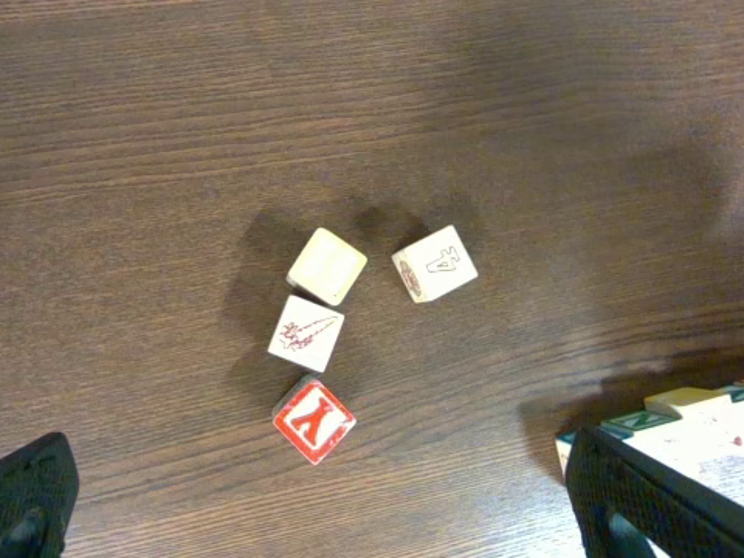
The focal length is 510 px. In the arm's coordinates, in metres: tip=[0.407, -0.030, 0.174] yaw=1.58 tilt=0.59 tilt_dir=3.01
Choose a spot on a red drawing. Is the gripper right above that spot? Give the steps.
Red drawing: pixel (304, 332)
Going straight down, the gripper lands at: (294, 386)
Gap right in the image ≈ 0.004 m
Gap up in the image ≈ 0.027 m
Image right, in the arm's axes = (cos(yaw), sin(yaw)) = (cos(1.58), sin(1.58)) = (-0.009, 1.000)
Image up, in the arm's axes = (-sin(yaw), cos(yaw)) = (-1.000, -0.009)
Move = gap right × image right + gap up × image up = 0.004 × (-0.009, 1.000) + 0.027 × (-1.000, -0.009) = (-0.027, 0.004) m
Target = tip + move = (0.407, -0.030) + (-0.027, 0.004) = (0.380, -0.026) m
Length of the move = √((-0.027)² + 0.004²) = 0.027 m
Lined up (within 0.02 m)? 0.027 ≥ 0.02, so no
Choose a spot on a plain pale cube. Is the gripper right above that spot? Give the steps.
Plain pale cube: pixel (327, 265)
Going straight down, the gripper lands at: (294, 386)
Gap right in the image ≈ 0.016 m
Gap up in the image ≈ 0.060 m
Image right, in the arm's axes = (cos(yaw), sin(yaw)) = (cos(1.58), sin(1.58)) = (-0.009, 1.000)
Image up, in the arm's axes = (-sin(yaw), cos(yaw)) = (-1.000, -0.009)
Move = gap right × image right + gap up × image up = 0.016 × (-0.009, 1.000) + 0.060 × (-1.000, -0.009) = (-0.060, 0.015) m
Target = tip + move = (0.407, -0.030) + (-0.060, 0.015) = (0.347, -0.015) m
Length of the move = √((-0.060)² + 0.015²) = 0.062 m
Lined up (within 0.02 m)? 0.062 ≥ 0.02, so no
